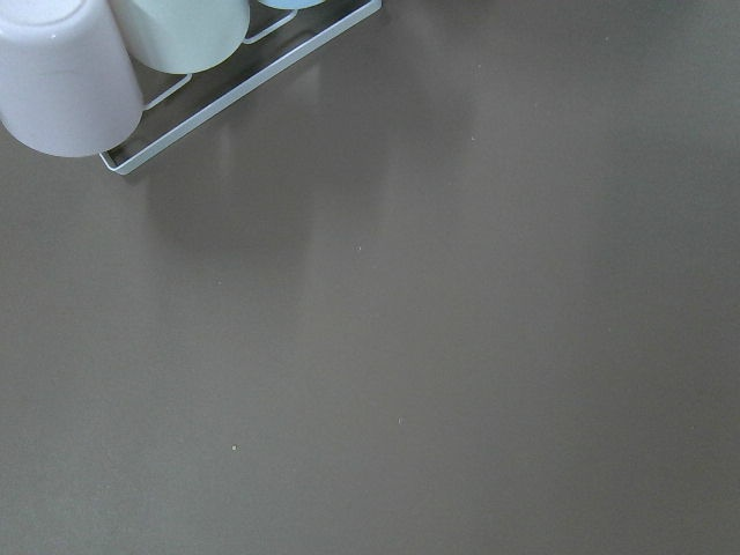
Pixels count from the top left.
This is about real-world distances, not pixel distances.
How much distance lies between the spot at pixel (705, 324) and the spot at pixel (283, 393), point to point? 296 mm
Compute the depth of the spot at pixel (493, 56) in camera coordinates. 382 mm
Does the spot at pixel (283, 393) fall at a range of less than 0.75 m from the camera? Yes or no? yes
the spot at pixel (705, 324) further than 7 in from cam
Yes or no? yes
